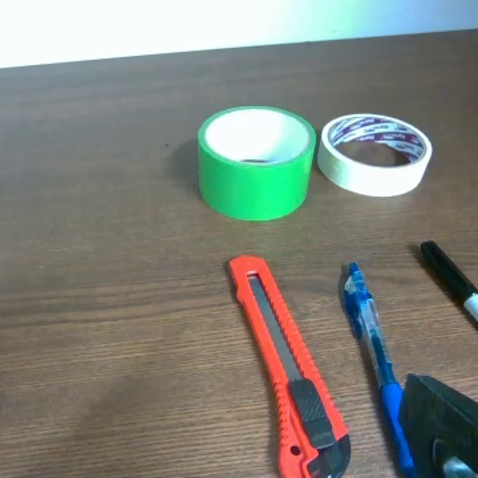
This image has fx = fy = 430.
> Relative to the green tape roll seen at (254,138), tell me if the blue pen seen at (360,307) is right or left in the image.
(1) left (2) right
2
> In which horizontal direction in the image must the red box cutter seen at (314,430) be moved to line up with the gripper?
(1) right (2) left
2
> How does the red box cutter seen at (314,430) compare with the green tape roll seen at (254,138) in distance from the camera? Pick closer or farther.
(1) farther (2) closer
2
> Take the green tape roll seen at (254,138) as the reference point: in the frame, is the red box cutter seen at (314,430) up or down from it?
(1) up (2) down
2
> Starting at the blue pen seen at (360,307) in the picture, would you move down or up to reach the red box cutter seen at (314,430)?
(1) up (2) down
2
